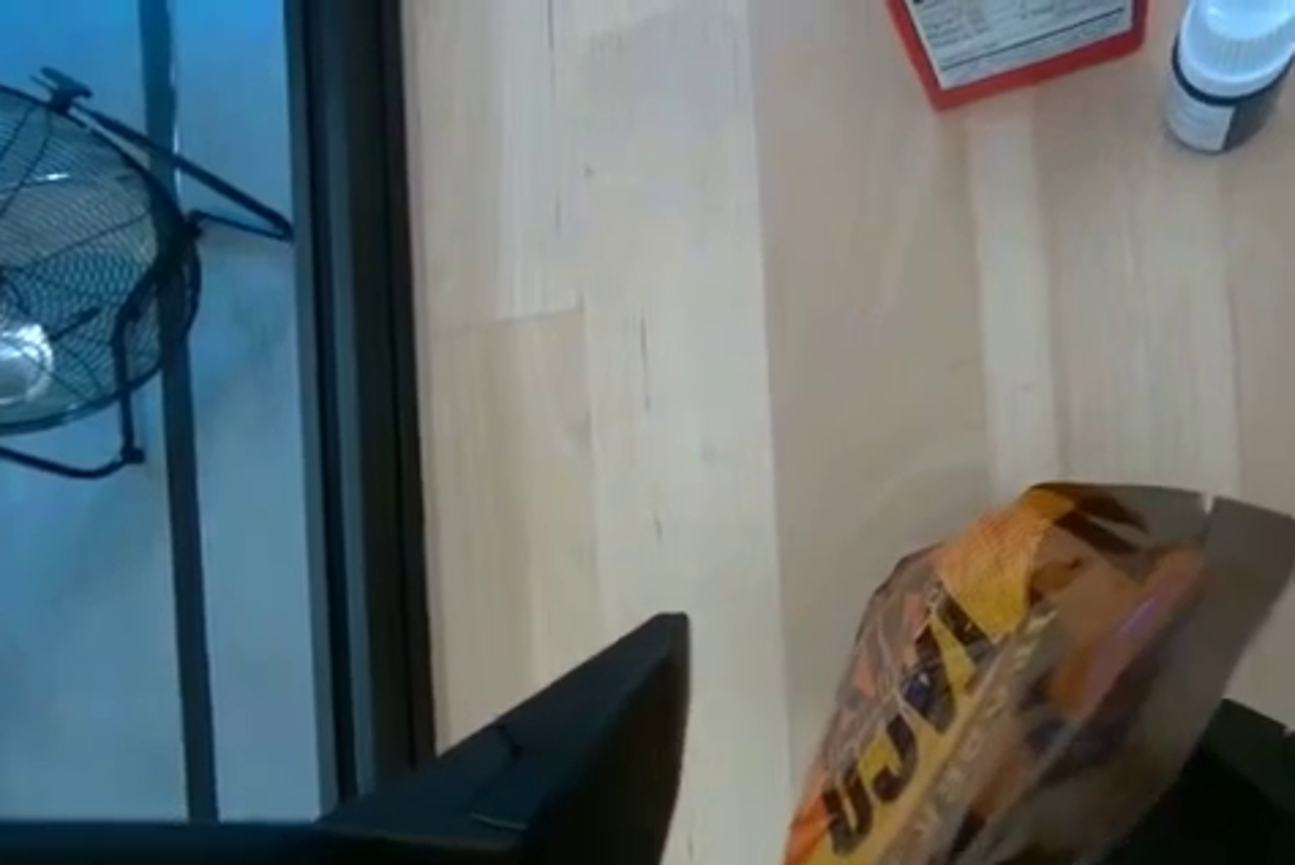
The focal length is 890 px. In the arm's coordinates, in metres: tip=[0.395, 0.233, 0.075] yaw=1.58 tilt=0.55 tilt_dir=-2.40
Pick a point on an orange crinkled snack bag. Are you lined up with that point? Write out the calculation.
Orange crinkled snack bag: at (1029, 724)
Spot straight below the gripper: (872, 648)
Offset right in the image: about 0.023 m
Offset up in the image: about -0.002 m
Image right, in the arm's axes = (cos(yaw), sin(yaw)) = (cos(1.58), sin(1.58)) = (-0.009, 1.000)
Image up, in the arm's axes = (-sin(yaw), cos(yaw)) = (-1.000, -0.009)
Move = offset right * image right + offset up * image up = 0.023 * (-0.009, 1.000) + (-0.002) * (-1.000, -0.009) = (0.002, 0.023) m
New position = tip + move = (0.395, 0.233) + (0.002, 0.023) = (0.397, 0.256) m
Distance to move = sqrt(0.002^2 + 0.023^2) = 0.023 m
Lined up (within 0.02 m)? 0.023 >= 0.02, so no
